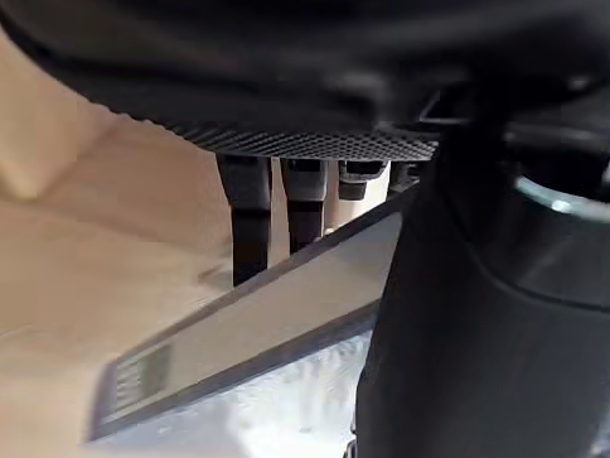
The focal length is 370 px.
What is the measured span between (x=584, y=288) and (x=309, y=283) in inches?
2.54

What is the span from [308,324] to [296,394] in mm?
25

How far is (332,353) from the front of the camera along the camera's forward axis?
86 millimetres

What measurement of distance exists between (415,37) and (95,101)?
50mm

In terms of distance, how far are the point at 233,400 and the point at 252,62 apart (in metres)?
0.093

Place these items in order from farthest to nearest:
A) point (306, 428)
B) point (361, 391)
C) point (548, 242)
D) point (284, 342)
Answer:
point (306, 428), point (284, 342), point (361, 391), point (548, 242)

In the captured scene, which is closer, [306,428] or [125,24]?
[125,24]

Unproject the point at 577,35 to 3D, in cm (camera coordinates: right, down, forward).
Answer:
(3.2, -2.2, 4.2)

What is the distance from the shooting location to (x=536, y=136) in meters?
0.048

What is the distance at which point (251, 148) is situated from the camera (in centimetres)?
8.2

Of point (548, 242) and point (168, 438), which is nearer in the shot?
point (548, 242)

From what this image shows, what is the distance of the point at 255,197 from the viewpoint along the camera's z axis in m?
0.133

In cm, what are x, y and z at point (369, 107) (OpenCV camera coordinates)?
(0.9, -1.7, 5.2)

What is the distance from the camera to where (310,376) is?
9.5 cm

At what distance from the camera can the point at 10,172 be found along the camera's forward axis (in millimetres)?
476

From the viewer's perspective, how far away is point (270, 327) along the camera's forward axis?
0.101 metres

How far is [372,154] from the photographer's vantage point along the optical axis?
0.251ft

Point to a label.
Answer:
(144, 371)
